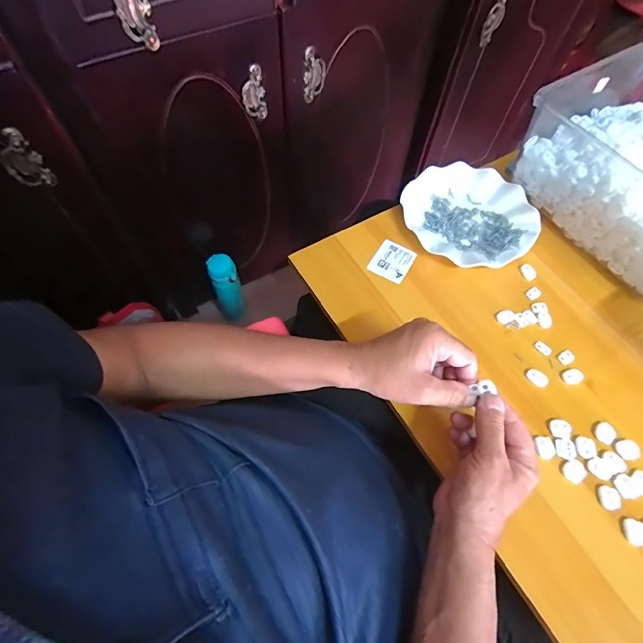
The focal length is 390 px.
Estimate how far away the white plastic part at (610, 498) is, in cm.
39.7
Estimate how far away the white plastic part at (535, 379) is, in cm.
45.5
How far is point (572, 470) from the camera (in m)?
0.406
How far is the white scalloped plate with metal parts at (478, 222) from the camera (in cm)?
55.5
